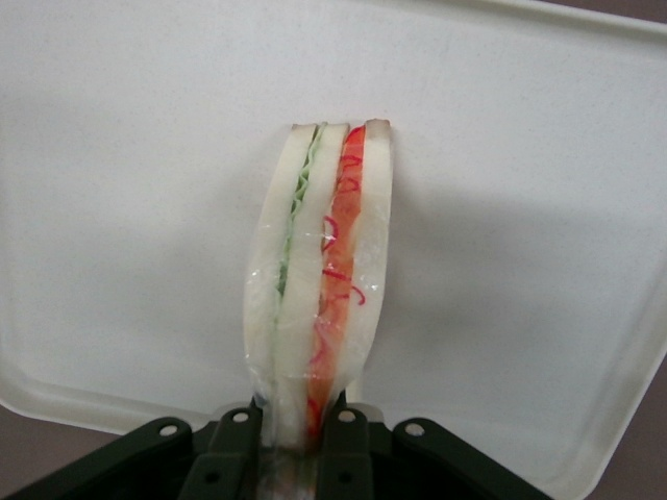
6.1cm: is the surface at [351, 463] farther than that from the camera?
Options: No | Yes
Yes
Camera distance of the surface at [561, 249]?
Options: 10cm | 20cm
20cm
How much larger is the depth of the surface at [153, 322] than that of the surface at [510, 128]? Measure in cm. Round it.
5cm
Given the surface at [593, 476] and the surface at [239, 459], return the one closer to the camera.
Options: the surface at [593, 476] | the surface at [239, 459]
the surface at [239, 459]
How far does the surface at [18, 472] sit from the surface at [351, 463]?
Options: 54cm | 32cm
32cm
